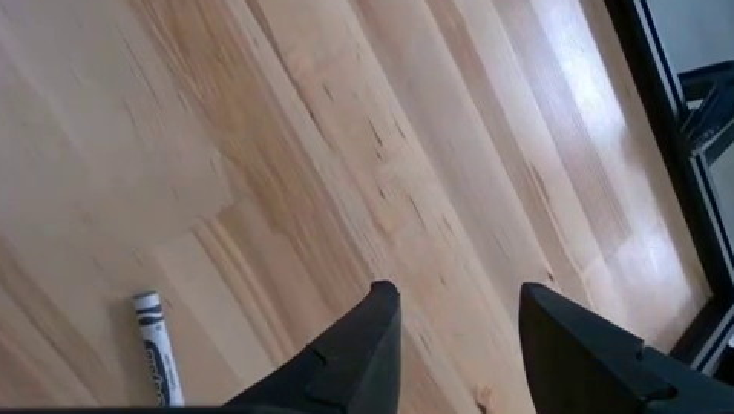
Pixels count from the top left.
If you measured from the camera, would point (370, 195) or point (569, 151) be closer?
point (370, 195)

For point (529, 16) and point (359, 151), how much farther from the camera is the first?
~5.2 cm

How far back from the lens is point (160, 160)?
~20.8 cm

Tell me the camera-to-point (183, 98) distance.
~21.2 cm

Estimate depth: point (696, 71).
~37.2 cm

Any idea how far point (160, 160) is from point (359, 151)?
~8.8 cm

